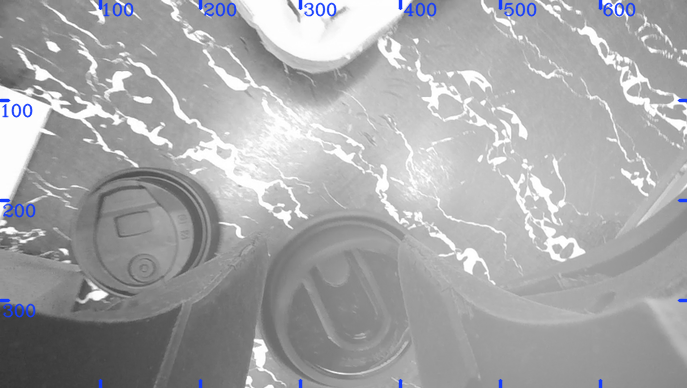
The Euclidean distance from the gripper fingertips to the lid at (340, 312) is 3.6 centimetres.
